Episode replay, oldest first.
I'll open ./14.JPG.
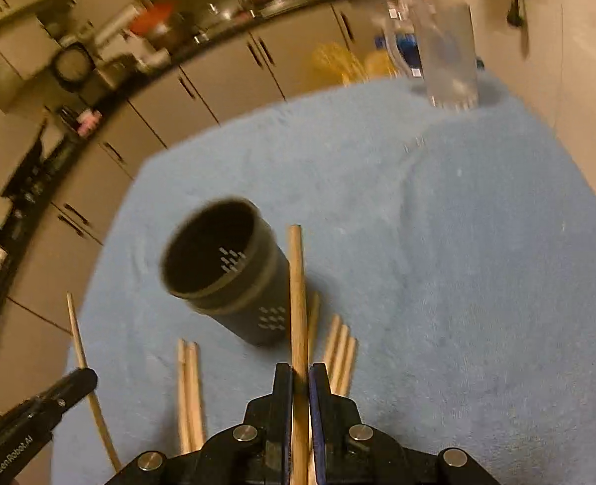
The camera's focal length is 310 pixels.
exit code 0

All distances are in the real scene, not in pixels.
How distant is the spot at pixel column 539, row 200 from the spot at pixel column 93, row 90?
Best guess: 1783mm.
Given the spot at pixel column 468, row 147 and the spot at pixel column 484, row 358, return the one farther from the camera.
That's the spot at pixel column 468, row 147.
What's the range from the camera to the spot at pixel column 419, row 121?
Depth: 357mm.
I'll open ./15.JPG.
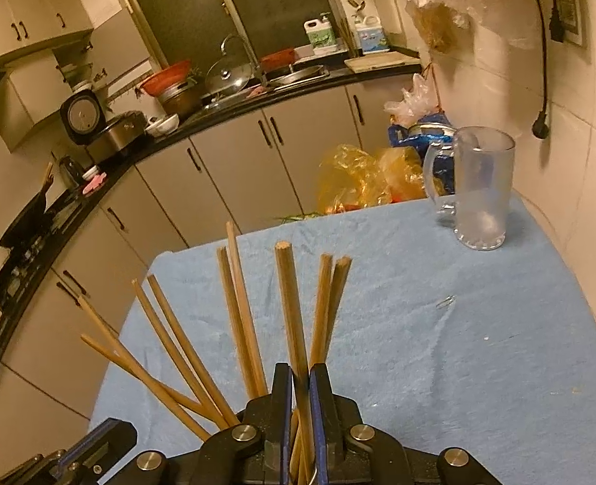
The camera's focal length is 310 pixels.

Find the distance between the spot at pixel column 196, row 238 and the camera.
The spot at pixel column 196, row 238 sits about 1721mm away.
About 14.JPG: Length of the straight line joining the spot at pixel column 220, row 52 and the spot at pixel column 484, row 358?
1450mm
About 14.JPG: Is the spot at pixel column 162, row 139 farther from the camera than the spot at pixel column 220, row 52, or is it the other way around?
That's the spot at pixel column 162, row 139.
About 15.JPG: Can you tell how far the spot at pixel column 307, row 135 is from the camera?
Depth: 1311mm.
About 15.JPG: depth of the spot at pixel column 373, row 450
Maybe 64mm.
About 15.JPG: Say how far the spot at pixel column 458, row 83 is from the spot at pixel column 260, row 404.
~1025mm
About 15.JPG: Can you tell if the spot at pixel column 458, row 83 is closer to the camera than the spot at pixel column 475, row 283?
No
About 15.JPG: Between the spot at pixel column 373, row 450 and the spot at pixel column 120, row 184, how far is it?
Around 1523mm.
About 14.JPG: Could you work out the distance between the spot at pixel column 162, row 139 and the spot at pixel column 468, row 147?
I'd say 1620mm.
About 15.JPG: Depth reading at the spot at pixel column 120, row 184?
Somewhere near 1272mm.
